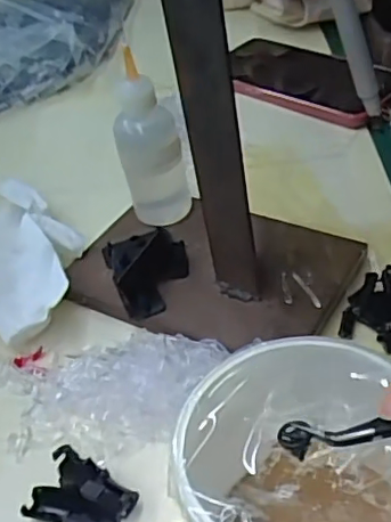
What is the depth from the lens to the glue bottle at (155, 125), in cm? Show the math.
Edges: (122, 44), (174, 224)
True span across the line of sight: about 10.6 cm
Span in pixels = sqrt((174 - 122)^2 + (224 - 44)^2) = 187 px
Focal length: about 650 px
Distance from the camera = focal length * true span / span in pixels = 650 * 10.6 / 187 = 36.8 cm
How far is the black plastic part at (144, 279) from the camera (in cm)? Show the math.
Edges: (132, 235), (156, 315)
True span across the line of sight: about 4.6 cm
Span in pixels = sqrt((156 - 132)^2 + (315 - 235)^2) = 84 px
Distance from the camera = focal length * true span / span in pixels = 650 * 4.6 / 84 = 35.6 cm
